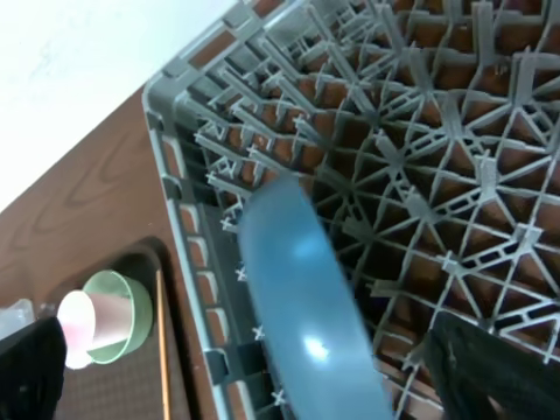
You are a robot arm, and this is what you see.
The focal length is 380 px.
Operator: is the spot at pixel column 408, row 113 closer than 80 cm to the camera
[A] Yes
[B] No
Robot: [A] Yes
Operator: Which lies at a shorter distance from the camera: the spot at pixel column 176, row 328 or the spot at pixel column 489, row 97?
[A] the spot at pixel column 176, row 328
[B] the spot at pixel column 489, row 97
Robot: [B] the spot at pixel column 489, row 97
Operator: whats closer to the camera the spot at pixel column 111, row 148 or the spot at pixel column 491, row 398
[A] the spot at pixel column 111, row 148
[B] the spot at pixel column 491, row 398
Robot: [B] the spot at pixel column 491, row 398
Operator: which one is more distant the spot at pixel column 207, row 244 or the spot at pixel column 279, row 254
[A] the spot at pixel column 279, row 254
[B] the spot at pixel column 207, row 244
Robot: [B] the spot at pixel column 207, row 244
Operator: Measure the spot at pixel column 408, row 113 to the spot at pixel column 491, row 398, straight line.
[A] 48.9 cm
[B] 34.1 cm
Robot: [B] 34.1 cm
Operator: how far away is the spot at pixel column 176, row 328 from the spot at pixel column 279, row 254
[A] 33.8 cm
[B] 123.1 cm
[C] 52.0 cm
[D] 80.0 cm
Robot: [A] 33.8 cm
